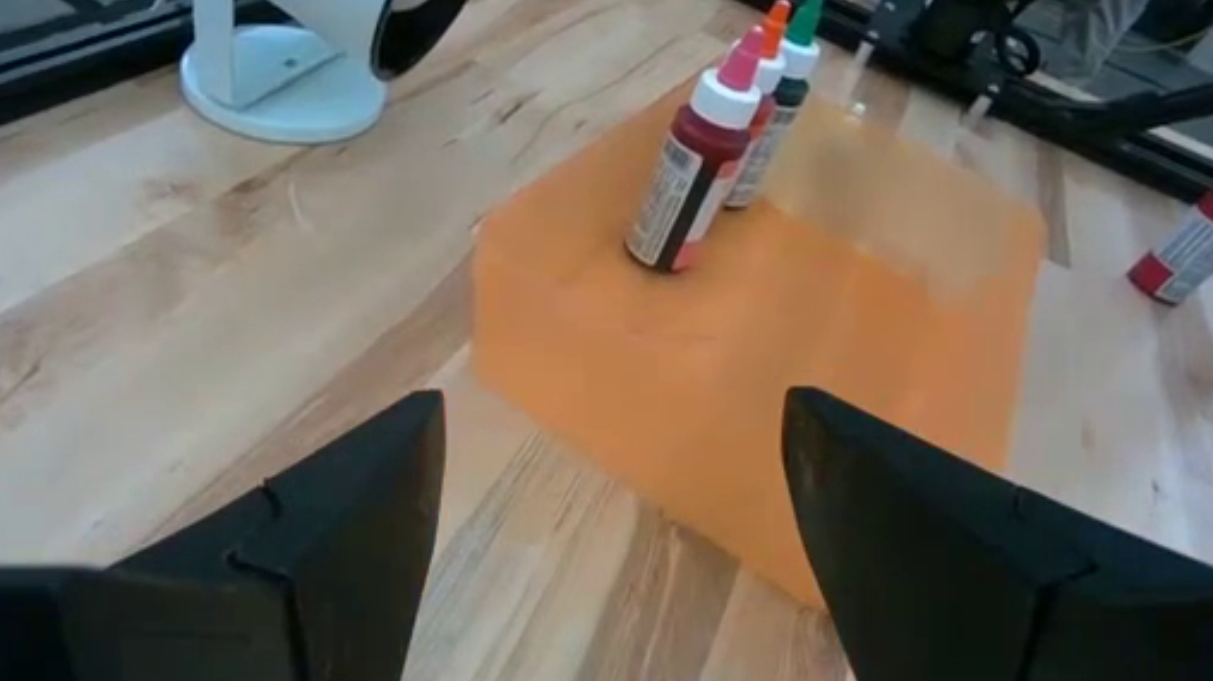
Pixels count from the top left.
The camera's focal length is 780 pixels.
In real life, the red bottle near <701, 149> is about 4.7 in long.
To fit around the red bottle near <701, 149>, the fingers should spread 1.3 in.
